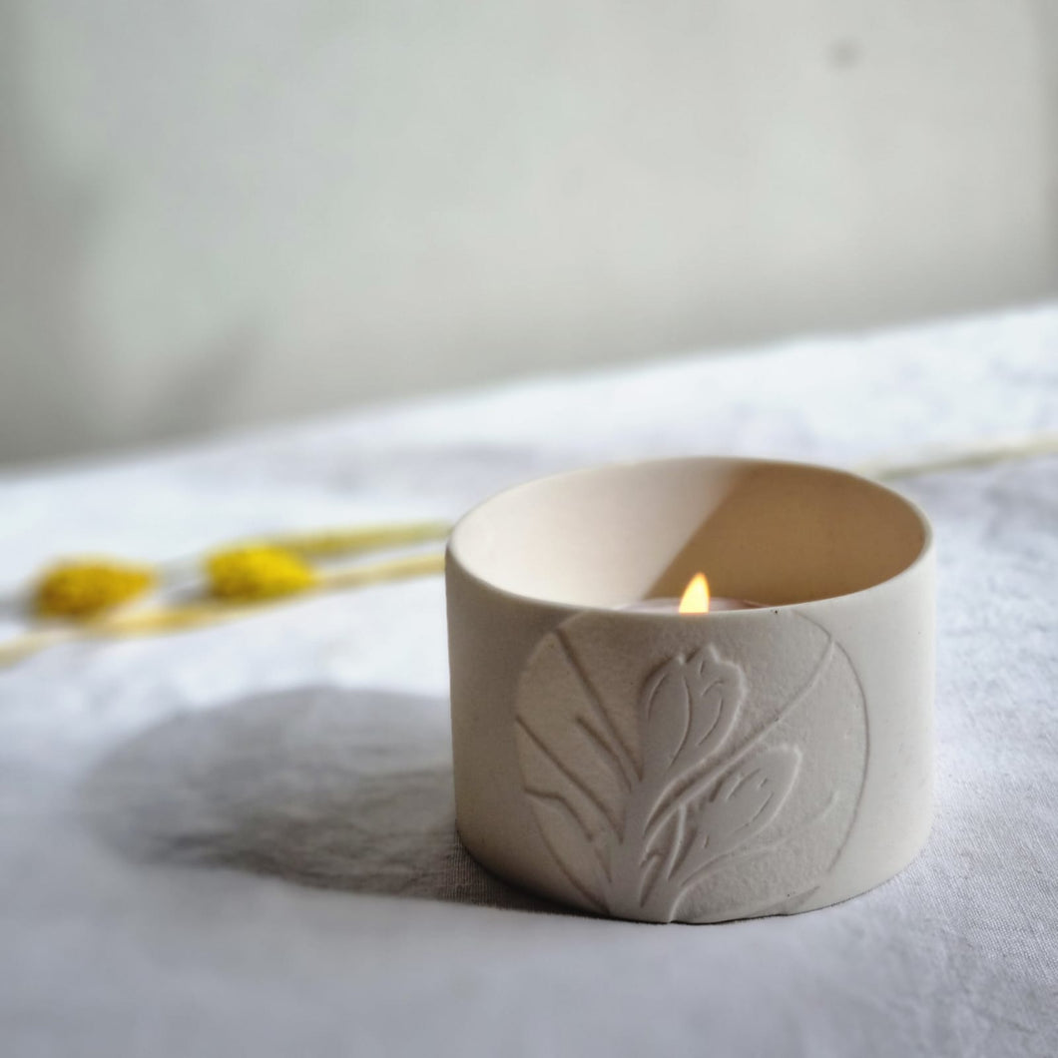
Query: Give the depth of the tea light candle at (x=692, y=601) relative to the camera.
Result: The camera is 349 millimeters from the tea light candle at (x=692, y=601).
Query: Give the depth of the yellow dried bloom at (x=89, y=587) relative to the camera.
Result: The camera is 464 millimeters from the yellow dried bloom at (x=89, y=587).
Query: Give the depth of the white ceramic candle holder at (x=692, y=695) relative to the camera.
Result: The camera is 303 millimeters from the white ceramic candle holder at (x=692, y=695).
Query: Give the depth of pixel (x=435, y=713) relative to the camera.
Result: The camera is 396 millimeters from pixel (x=435, y=713).
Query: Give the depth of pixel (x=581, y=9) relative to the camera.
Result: The camera is 634 millimeters from pixel (x=581, y=9).
